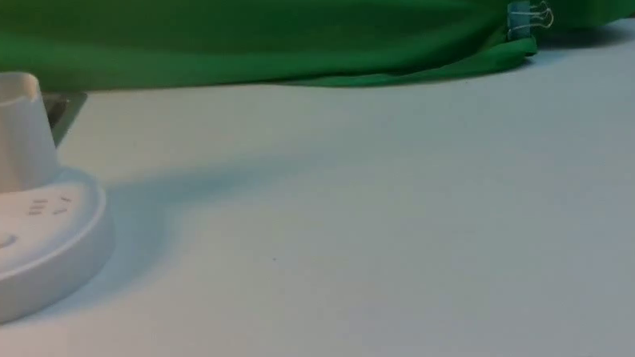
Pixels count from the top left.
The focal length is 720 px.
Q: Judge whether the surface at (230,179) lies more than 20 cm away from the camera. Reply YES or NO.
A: YES.
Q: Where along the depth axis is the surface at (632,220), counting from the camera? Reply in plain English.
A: In this image, the depth of the surface at (632,220) is roughly 43.1 cm.
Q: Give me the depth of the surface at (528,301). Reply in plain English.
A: The estimated depth of the surface at (528,301) from the camera is 37.4 cm.
